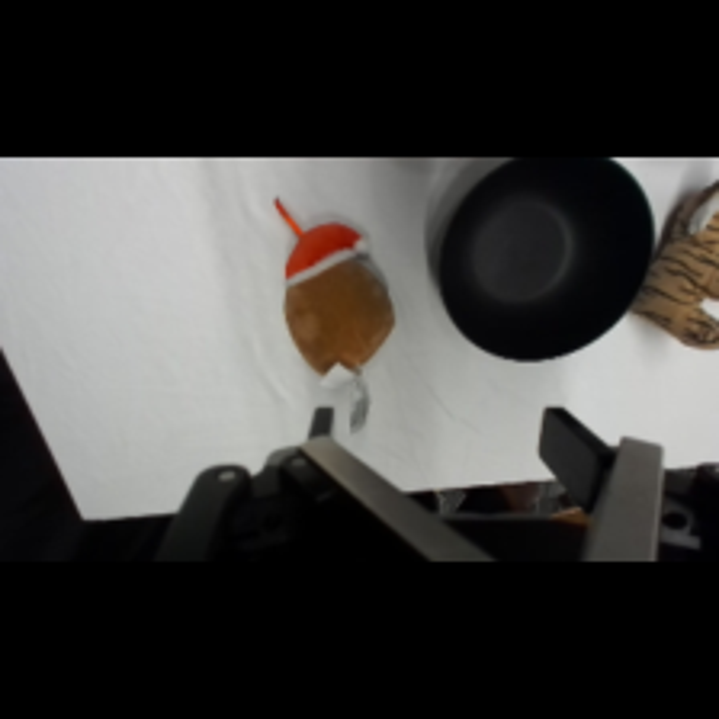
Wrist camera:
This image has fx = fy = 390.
**Question:** What is the true 3D distance from the black bowl at (547, 255) to the potato at (338, 309) (cm)? Answer in JSON.
**Answer:** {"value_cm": 21.4}

**Question:** What's the z-distance of the potato at (338, 309) from the camera (cm)? Answer in JSON.
**Answer:** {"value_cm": 32.9}

**Question:** Has the spot at pixel (309, 486) got more than 5.1 cm of space between it and the camera? Answer in JSON.
**Answer:** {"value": true}

**Question:** Do you think the spot at pixel (617, 194) or the black bowl at (547, 255) is closer to the camera? Answer in JSON.
**Answer:** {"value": "spot at pixel (617, 194)"}

**Question:** In terms of depth, which comes first from the camera: the spot at pixel (483, 434) or the spot at pixel (483, 251)? Answer in JSON.
**Answer:** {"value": "spot at pixel (483, 251)"}

**Question:** Do you think the spot at pixel (36, 450) or the spot at pixel (149, 261) is closer to the camera? Answer in JSON.
**Answer:** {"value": "spot at pixel (149, 261)"}

**Question:** distance camera the spot at pixel (248, 341)
(in cm) Answer in JSON.
**Answer:** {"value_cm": 42.5}

